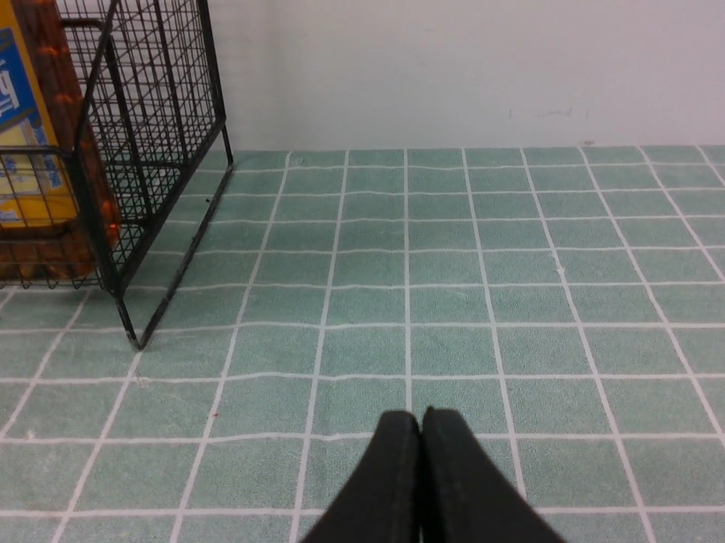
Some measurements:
farthest of pixel [677, 259] and pixel [9, 271]:
pixel [677, 259]
farthest of pixel [282, 229] and pixel [570, 424]:
pixel [282, 229]
farthest of pixel [257, 119] and pixel [102, 219]:
pixel [257, 119]
pixel [606, 83] camera range:
0.54 metres
